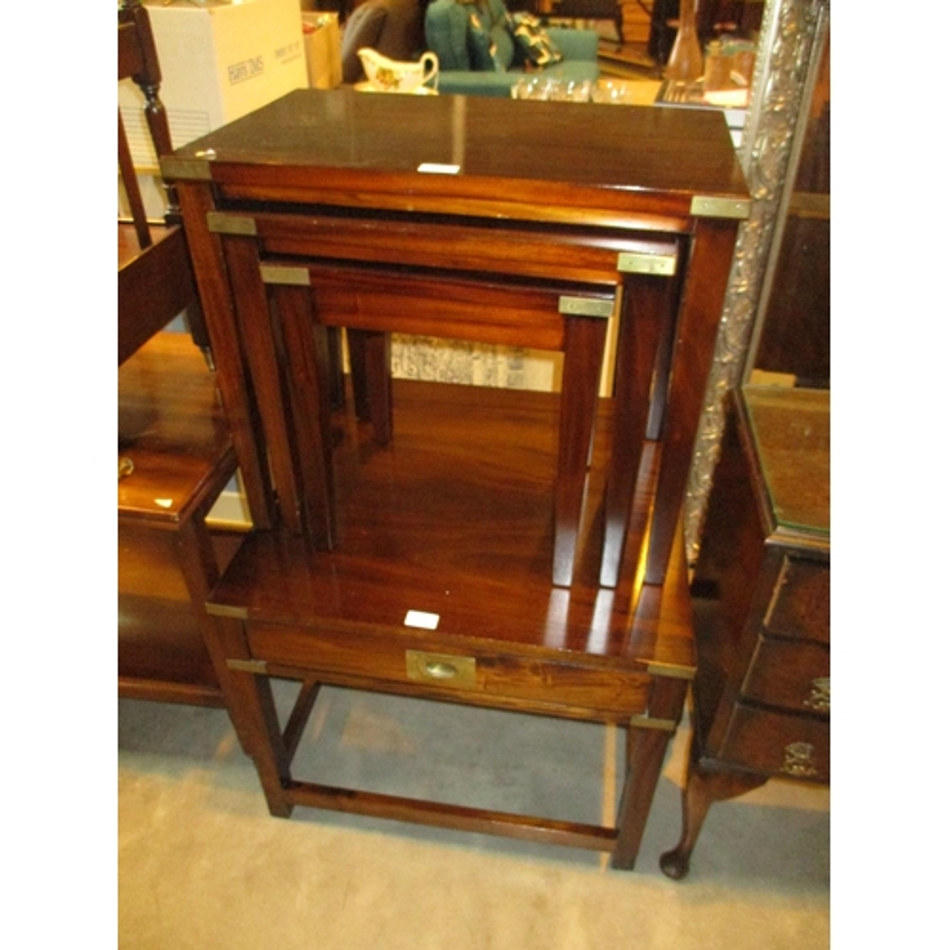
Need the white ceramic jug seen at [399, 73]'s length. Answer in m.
0.18
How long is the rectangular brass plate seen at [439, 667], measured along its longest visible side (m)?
0.08
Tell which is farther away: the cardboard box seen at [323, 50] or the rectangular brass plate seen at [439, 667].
cardboard box
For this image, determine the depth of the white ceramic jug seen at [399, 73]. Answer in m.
2.59
